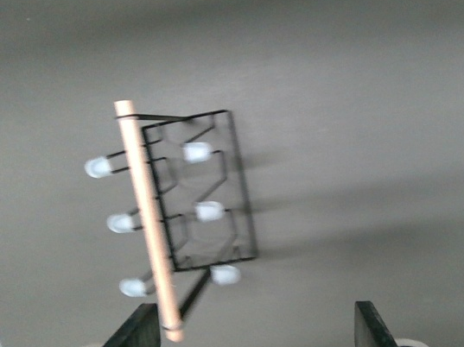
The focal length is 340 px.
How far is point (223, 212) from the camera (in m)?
0.505
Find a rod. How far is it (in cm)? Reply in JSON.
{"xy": [148, 211], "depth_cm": 32.8}
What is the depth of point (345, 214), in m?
0.493
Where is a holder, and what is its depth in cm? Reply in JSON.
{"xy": [246, 213], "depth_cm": 50.3}
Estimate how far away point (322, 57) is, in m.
0.456
